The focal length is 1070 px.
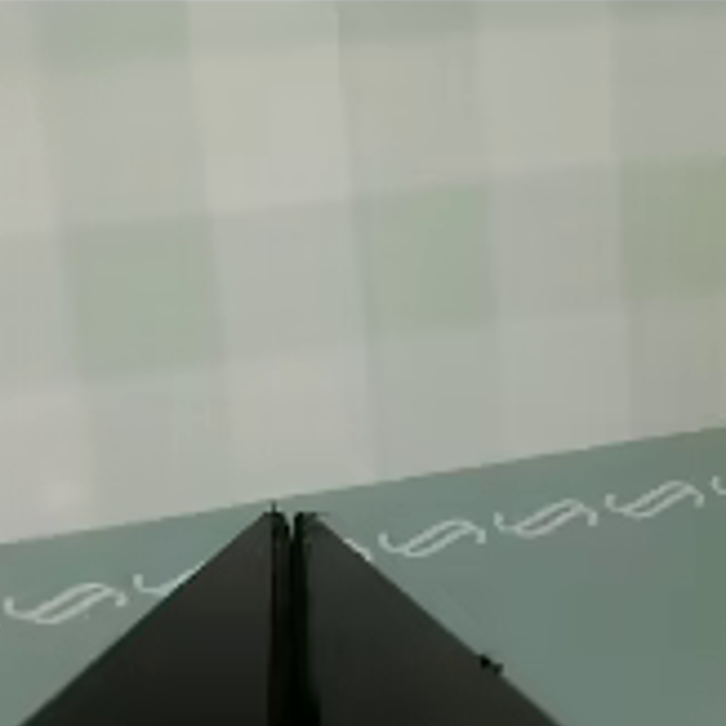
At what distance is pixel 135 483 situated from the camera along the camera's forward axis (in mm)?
289

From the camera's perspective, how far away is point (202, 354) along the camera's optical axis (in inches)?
11.40

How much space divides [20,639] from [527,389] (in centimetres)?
15.9

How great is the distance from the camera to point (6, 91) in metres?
0.27

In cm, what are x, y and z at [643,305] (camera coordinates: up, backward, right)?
(1.7, -32.0, 8.2)

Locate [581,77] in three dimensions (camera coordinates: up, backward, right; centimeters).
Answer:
(8.0, -30.7, 6.1)

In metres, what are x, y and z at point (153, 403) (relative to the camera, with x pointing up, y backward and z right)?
(-0.011, -0.288, -0.057)

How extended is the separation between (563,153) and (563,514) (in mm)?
105

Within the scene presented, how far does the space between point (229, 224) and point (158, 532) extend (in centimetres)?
8.6

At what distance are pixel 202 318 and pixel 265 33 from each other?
7.7 cm

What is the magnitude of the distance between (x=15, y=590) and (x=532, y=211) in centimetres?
17.8

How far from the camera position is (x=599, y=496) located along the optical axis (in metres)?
0.32

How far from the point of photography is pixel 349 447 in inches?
11.91

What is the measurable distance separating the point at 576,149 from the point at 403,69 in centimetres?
5.6

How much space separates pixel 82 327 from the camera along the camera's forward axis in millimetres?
281

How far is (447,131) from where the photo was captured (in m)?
0.30

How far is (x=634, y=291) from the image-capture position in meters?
0.32

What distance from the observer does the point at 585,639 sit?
0.33 meters
